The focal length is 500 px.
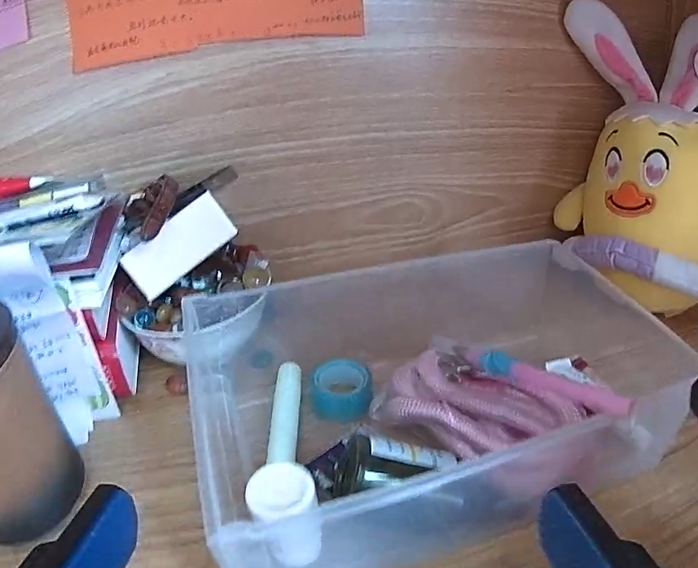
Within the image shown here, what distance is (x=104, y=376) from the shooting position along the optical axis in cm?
28.6

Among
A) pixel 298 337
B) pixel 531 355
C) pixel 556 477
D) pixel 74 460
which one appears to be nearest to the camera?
pixel 556 477

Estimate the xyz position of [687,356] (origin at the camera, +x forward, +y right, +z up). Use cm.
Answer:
(22.7, 18.6, -3.3)

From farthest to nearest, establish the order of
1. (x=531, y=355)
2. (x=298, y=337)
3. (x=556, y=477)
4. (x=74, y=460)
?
1. (x=531, y=355)
2. (x=298, y=337)
3. (x=74, y=460)
4. (x=556, y=477)

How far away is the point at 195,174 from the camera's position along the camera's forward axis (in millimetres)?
356

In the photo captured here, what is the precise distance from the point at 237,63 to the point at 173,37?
0.05 m

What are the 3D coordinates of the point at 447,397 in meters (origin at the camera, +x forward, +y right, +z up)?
(0.270, 0.055, -0.062)

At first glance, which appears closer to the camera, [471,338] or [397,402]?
[397,402]

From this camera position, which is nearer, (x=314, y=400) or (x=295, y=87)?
(x=314, y=400)

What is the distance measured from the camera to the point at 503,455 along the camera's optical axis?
6.96 inches

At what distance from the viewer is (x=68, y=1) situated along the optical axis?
265 millimetres

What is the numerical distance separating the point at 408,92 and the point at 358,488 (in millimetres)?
297

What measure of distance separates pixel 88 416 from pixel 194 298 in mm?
115

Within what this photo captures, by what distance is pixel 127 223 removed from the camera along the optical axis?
1.061 feet

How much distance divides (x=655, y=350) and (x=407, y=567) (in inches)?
7.33

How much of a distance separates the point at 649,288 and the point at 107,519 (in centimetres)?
38.0

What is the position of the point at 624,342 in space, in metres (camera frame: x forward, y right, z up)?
(0.278, 0.172, -0.032)

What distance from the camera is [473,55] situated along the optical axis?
36.9 centimetres

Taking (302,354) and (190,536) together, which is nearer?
(190,536)

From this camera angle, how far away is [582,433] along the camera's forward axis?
18.6 centimetres

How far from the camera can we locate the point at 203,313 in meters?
0.28

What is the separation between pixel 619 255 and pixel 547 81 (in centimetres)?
17.0

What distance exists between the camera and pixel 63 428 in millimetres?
237
